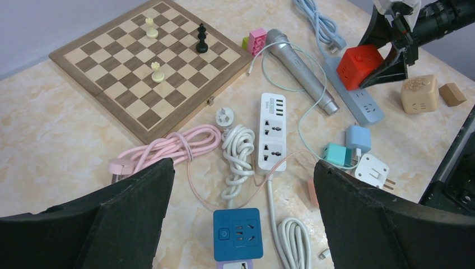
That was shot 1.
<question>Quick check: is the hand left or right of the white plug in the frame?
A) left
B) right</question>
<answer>A) left</answer>
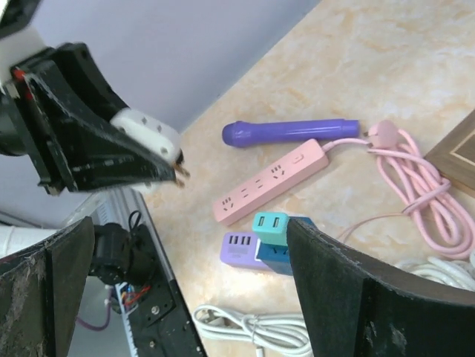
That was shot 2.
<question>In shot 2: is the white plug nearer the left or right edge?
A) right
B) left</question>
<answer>B) left</answer>
